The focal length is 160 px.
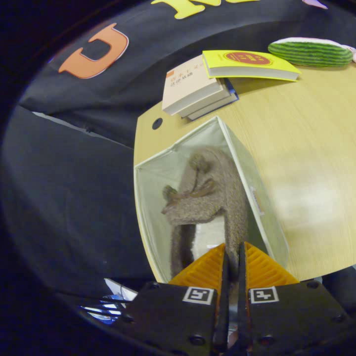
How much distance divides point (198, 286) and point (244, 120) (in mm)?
422

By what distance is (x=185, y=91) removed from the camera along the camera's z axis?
379 mm

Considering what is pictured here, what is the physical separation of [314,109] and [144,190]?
443 millimetres

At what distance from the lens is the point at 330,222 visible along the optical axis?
0.191 m

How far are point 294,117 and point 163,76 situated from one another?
586 millimetres

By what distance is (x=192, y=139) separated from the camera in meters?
0.245

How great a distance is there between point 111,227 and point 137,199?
2.474ft

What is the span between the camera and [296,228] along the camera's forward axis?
0.236 meters

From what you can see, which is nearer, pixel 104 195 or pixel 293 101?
pixel 293 101

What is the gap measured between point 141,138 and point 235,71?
18.67 inches

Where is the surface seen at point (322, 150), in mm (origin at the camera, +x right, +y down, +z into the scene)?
(288, -72, 232)

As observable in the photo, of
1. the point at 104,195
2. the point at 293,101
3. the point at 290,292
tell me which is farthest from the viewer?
the point at 104,195

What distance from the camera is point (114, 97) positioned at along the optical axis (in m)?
0.672

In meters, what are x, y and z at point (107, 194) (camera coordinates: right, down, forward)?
(-0.441, 0.103, 0.915)

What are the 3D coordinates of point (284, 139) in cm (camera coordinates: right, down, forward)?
(22.9, -10.4, 29.6)

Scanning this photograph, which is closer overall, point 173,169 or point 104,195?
point 173,169

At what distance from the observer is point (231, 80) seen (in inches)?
18.29

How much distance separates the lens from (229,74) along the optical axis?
0.310m

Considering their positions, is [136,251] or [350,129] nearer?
[350,129]

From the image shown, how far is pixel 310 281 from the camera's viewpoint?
4.6cm

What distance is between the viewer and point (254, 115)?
0.363 metres

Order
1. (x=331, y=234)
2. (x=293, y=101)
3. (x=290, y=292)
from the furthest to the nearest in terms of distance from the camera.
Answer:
(x=293, y=101)
(x=331, y=234)
(x=290, y=292)

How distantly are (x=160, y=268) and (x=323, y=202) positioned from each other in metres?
0.332
